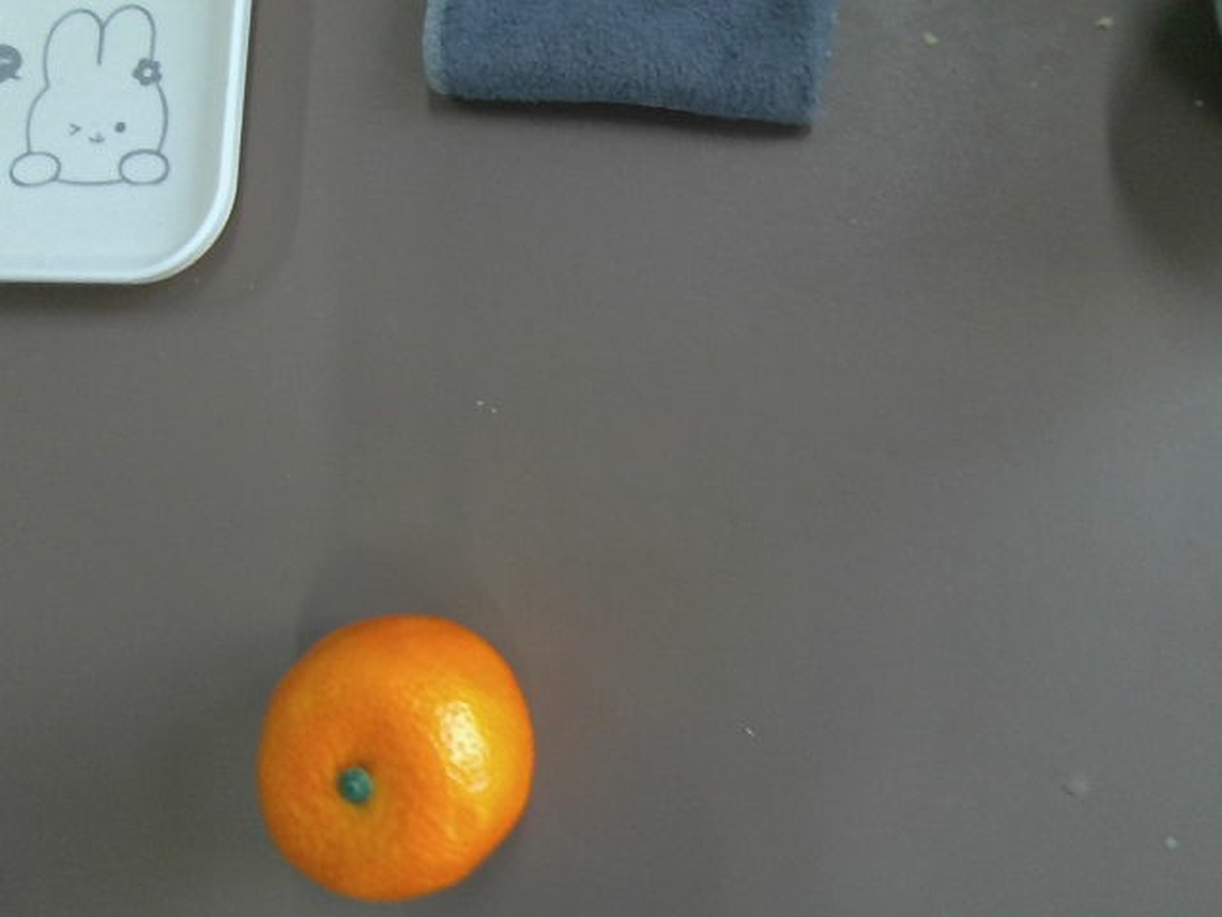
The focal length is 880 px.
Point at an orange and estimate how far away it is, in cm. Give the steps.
Position in the image: (396, 753)
Endpoints: (258, 758), (533, 758)
Size in pixels = 533 - 258 = 275 px
True size ≈ 7.1 cm
Distance = focal length · true size / size in pixels = 880 · 7.1 / 275 = 22.7 cm
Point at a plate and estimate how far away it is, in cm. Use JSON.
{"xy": [121, 94], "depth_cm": 29.8}
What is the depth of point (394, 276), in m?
0.282
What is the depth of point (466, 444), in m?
0.275
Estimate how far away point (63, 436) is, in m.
0.294
